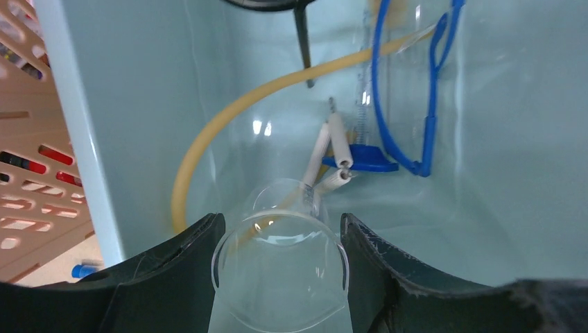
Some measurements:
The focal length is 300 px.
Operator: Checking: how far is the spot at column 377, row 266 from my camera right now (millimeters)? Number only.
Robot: 81
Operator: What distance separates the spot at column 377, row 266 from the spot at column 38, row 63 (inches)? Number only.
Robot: 6.8
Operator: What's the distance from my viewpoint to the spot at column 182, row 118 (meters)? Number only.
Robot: 0.190
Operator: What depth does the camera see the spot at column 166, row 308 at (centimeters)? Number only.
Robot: 7.6
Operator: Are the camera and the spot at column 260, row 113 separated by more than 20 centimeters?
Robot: Yes
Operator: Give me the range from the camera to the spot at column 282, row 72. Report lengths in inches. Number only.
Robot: 9.6
